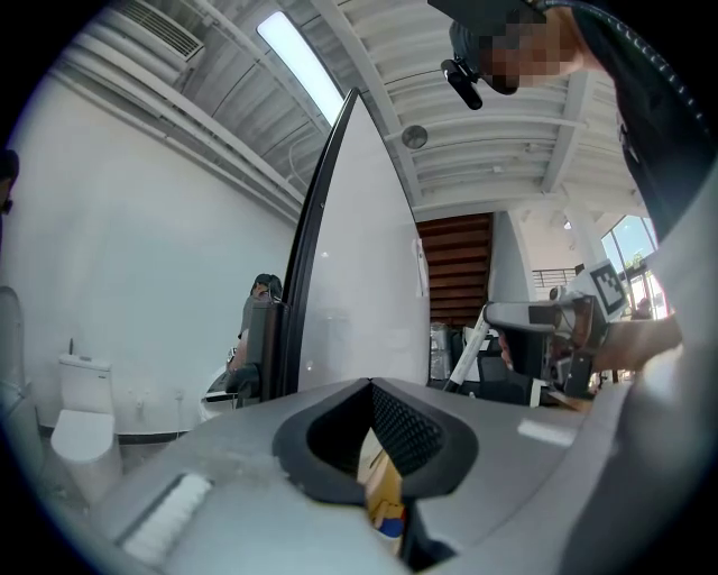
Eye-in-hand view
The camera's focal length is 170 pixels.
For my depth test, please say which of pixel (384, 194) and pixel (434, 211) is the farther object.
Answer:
pixel (434, 211)
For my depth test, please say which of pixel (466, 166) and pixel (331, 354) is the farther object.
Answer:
pixel (466, 166)
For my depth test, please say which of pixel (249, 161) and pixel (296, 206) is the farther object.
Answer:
pixel (296, 206)
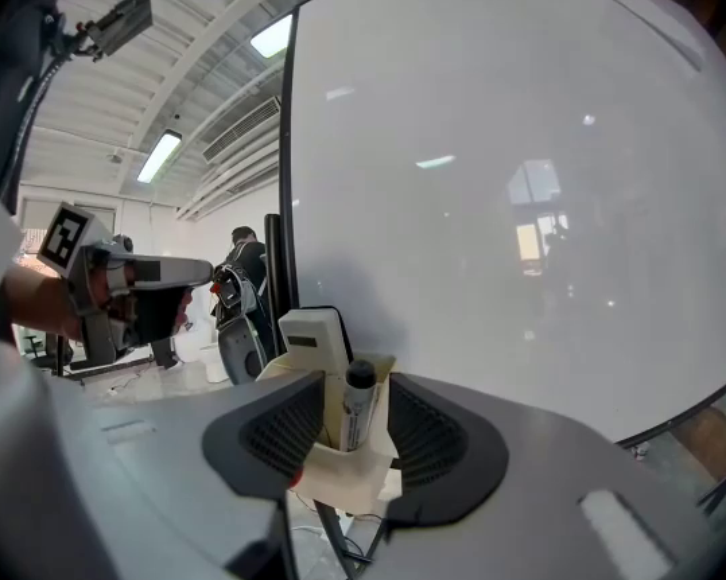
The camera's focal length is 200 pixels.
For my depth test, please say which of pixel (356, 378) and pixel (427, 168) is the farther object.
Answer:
pixel (427, 168)
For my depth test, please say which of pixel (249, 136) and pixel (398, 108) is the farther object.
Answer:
pixel (249, 136)
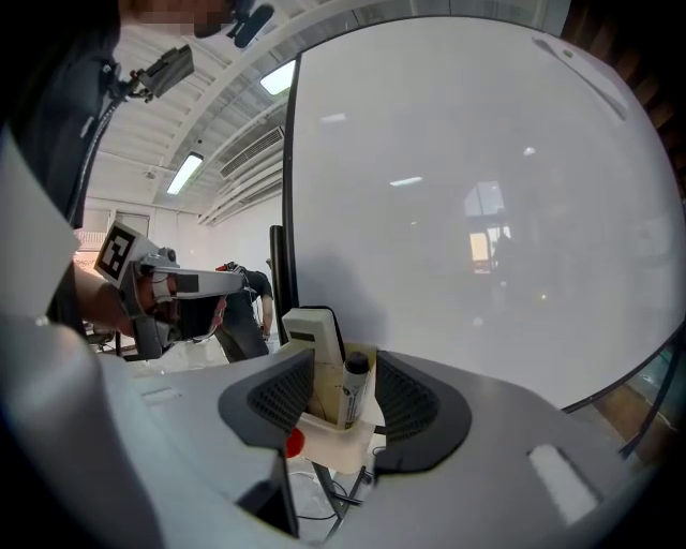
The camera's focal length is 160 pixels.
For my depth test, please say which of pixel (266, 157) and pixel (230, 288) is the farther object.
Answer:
pixel (266, 157)
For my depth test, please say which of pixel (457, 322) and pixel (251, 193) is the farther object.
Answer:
pixel (251, 193)
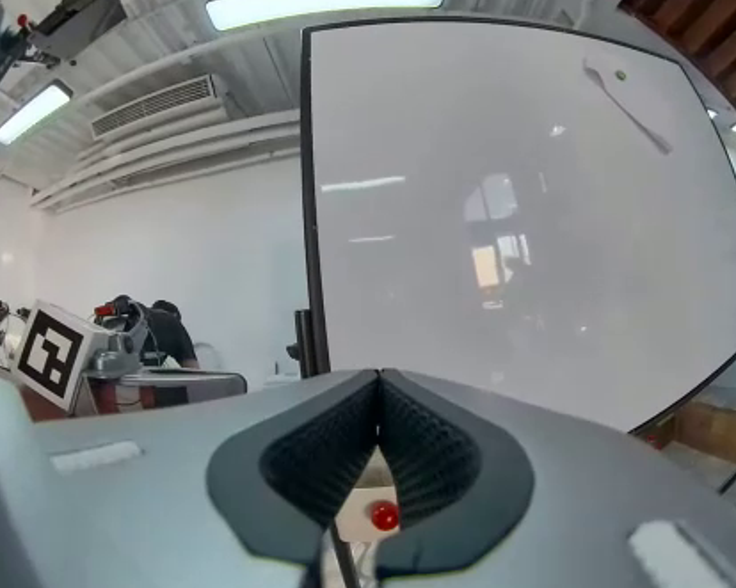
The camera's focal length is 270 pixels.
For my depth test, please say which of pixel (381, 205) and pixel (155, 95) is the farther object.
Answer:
pixel (155, 95)
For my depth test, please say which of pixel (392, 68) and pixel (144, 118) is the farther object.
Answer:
pixel (144, 118)
